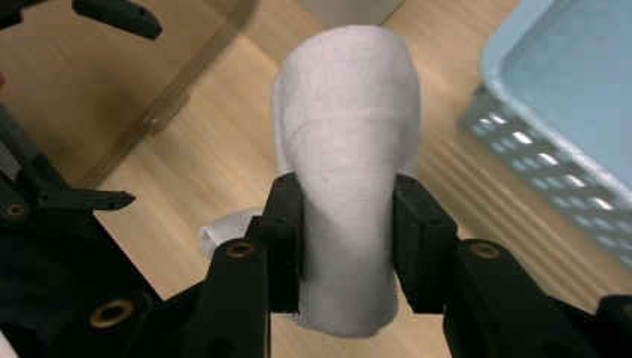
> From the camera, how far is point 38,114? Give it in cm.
27.0
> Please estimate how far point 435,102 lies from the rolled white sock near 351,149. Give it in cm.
15.4
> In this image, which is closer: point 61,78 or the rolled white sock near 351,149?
rolled white sock near 351,149
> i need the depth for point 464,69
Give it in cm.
21.6
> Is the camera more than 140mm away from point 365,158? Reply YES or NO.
NO.
